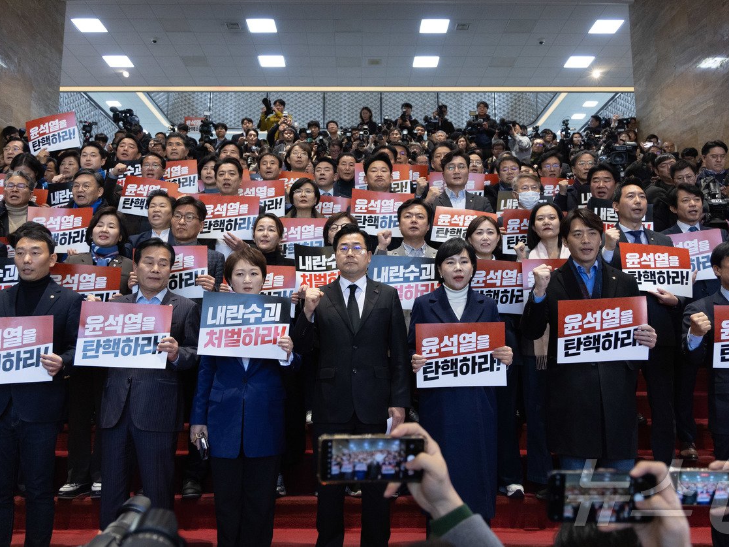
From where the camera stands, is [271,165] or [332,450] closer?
[332,450]

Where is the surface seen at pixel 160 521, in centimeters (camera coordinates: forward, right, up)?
(92, -30, -37)

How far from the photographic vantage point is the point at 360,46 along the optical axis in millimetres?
15165

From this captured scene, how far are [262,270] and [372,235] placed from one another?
2.12m

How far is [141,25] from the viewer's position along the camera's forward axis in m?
14.0

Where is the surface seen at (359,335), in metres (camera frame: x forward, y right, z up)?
(3.41, -0.03, -0.34)

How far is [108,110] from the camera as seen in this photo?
18.6 m

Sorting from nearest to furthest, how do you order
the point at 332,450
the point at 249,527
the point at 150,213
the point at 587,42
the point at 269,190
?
the point at 332,450
the point at 249,527
the point at 150,213
the point at 269,190
the point at 587,42

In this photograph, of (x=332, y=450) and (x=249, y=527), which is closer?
(x=332, y=450)

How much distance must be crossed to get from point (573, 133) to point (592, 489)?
11584mm

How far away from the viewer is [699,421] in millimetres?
4529

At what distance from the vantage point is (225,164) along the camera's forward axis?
6.04 meters

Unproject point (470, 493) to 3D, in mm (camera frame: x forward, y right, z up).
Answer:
(3249, 558, -1152)

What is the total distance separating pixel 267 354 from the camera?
336cm

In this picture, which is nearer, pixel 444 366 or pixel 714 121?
pixel 444 366

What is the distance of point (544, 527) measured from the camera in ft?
12.3

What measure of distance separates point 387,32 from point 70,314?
41.3 feet

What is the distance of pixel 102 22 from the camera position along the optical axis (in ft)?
45.5

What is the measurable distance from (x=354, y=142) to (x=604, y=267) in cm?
803

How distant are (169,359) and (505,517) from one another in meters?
2.20

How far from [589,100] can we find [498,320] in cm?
1630

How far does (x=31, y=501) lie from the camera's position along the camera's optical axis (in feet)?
10.7

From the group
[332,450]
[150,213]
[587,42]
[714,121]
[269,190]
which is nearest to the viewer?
[332,450]
